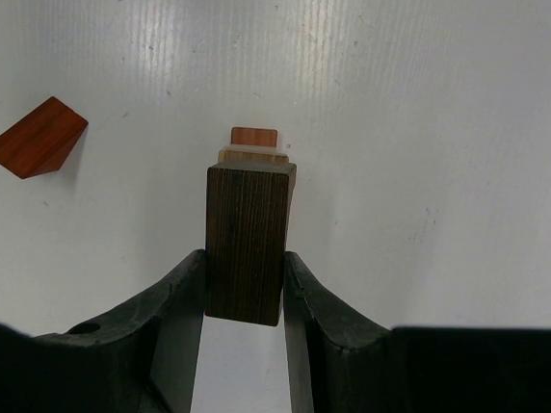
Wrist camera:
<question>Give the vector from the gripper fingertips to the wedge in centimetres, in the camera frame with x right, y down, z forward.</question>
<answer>(-13.5, -6.5, 8.6)</answer>
